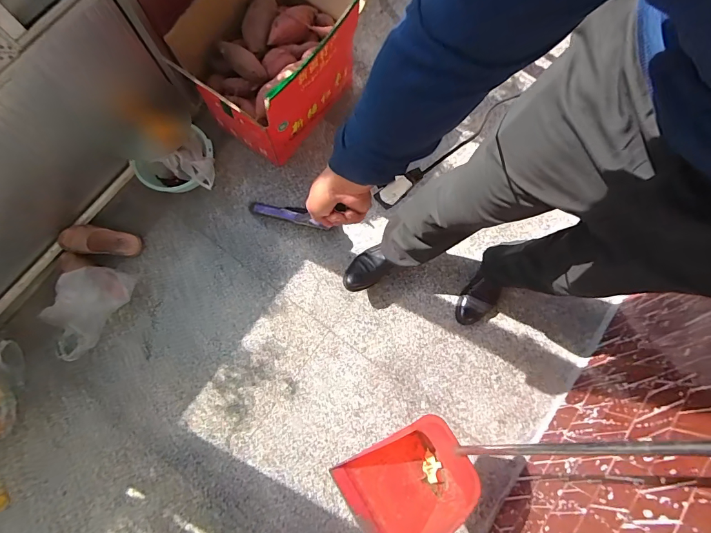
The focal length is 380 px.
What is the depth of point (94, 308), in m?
1.086
